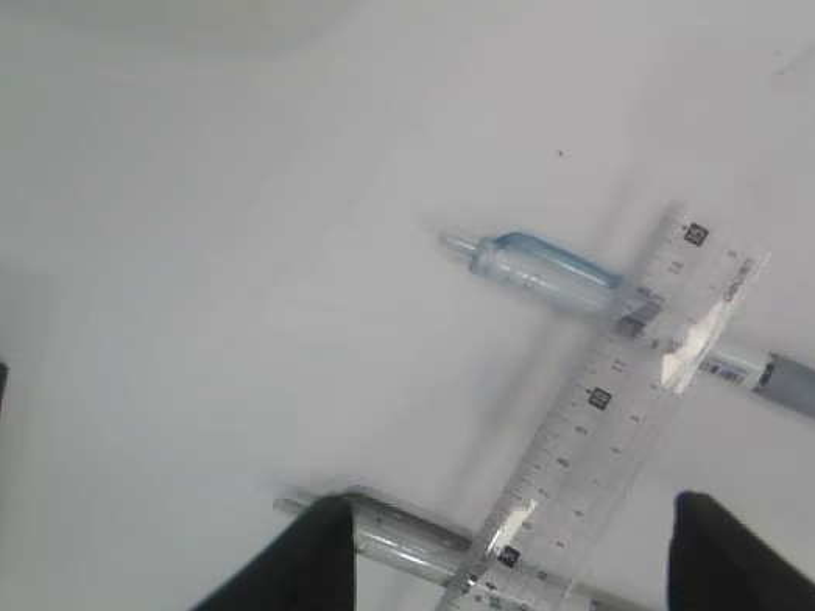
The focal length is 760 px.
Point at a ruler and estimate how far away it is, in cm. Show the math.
Location: (644, 351)
Opposite edges: (525, 453), (618, 506)
Apparent span = sqrt((618 - 525)^2 + (506 - 453)^2) = 107 px
Actual span ≈ 2.9 cm
Depth = focal length * actual span / apparent span = 760 * 2.9 / 107 = 20.6 cm
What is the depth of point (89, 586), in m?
0.24
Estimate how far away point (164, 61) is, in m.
0.23
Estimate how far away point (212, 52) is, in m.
0.22
